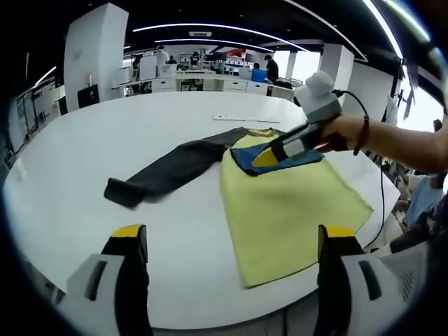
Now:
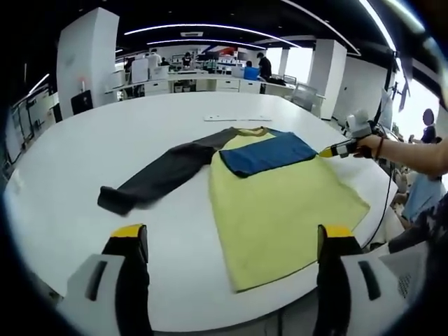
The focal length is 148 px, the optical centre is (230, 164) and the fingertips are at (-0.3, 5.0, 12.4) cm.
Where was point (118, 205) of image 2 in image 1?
[126, 198]
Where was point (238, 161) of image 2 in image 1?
[248, 160]
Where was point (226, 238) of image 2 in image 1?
[237, 235]
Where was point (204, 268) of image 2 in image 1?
[214, 263]
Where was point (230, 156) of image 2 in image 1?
[241, 154]
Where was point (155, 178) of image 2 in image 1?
[165, 173]
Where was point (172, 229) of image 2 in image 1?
[182, 223]
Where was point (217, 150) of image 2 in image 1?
[228, 148]
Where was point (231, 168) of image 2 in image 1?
[241, 166]
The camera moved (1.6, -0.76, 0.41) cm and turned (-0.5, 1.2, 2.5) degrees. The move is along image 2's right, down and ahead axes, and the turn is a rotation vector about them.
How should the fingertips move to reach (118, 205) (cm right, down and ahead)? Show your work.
Match in image 1: (126, 198)
Lens distortion: too large to triangulate
Depth ≈ 20.7 cm
Right of the camera ≈ -20.7 cm
Down from the camera ≈ 7.7 cm
Offset = (right, down, depth) − fingertips = (-20.7, 7.7, 20.7) − (-0.3, 5.0, 12.4) = (-20.4, 2.7, 8.3) cm
Between the fingers? no
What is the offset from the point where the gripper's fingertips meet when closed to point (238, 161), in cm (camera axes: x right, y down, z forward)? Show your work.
Match in image 1: (248, 160)
Lens distortion: small
Without the rotation = (248, 160) rotated by (0.5, -1.2, -2.5) degrees = (245, 158)
Disparity in x = 245 − 238 = 7 px, too small to triangulate
Depth ≈ 33.6 cm
Right of the camera = (x − centre x) × depth ÷ focal length = (238 − 230) × 33.6 ÷ 148 = 1.8 cm
Down from the camera = (y − centre y) × depth ÷ focal length = (161 − 164) × 33.6 ÷ 148 = -0.7 cm
Offset = (right, down, depth) − fingertips = (1.8, -0.7, 33.6) − (-0.3, 5.0, 12.4) = (2.1, -5.7, 21.2) cm
Between the fingers? no
